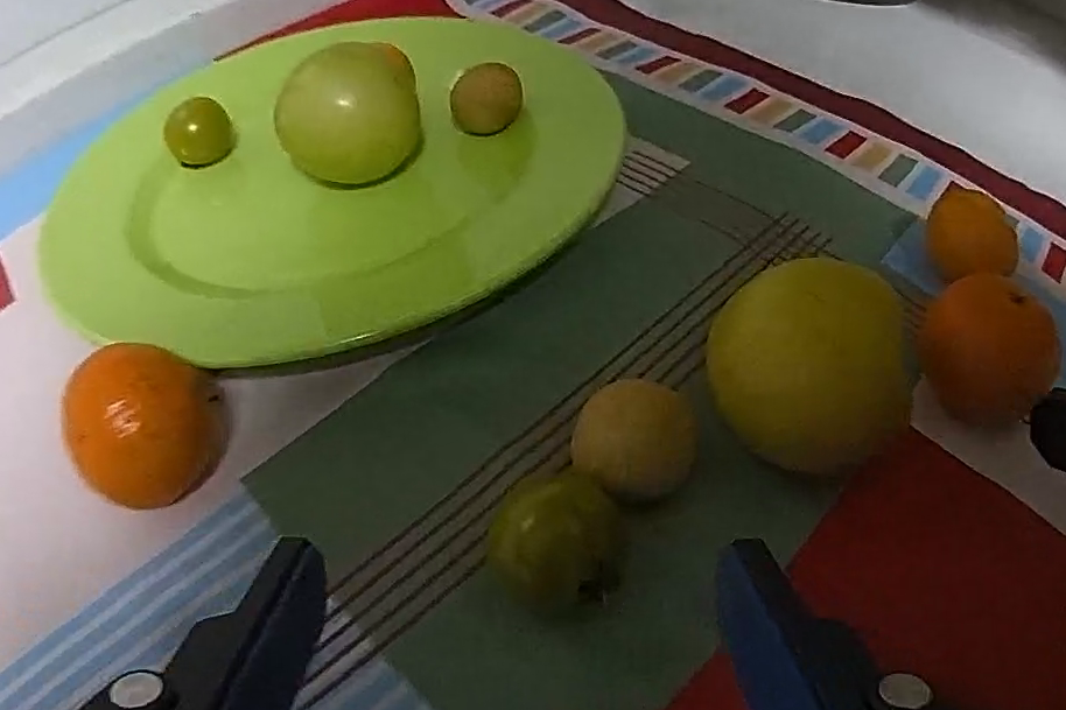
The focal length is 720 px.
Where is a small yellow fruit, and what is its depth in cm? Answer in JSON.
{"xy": [486, 97], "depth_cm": 24.9}
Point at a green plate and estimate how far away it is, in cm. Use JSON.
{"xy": [240, 260], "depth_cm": 22.3}
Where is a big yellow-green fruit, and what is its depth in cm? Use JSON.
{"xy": [805, 359], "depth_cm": 13.8}
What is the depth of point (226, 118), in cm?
26.1
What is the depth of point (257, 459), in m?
0.18
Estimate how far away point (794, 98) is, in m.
0.29
